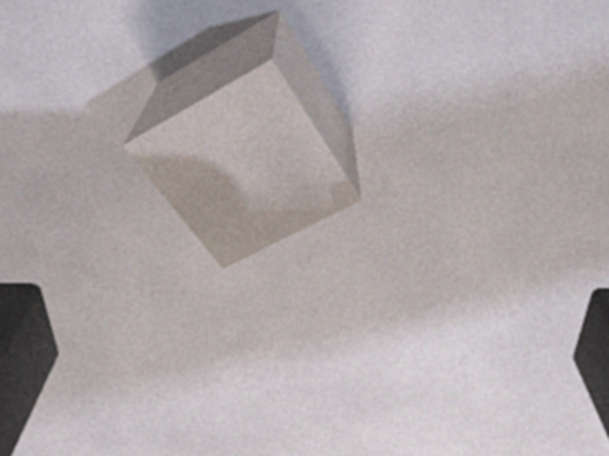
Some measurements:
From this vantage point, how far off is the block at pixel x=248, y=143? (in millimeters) Approximately 183 mm.
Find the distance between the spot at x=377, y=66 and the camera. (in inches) Approximately 8.7 in.
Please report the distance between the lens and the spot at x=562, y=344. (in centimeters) Approximately 28.6 cm.
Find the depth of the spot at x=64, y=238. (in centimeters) Approximately 25.9 cm.
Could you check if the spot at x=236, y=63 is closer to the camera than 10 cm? No.
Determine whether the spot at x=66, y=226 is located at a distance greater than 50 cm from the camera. No.
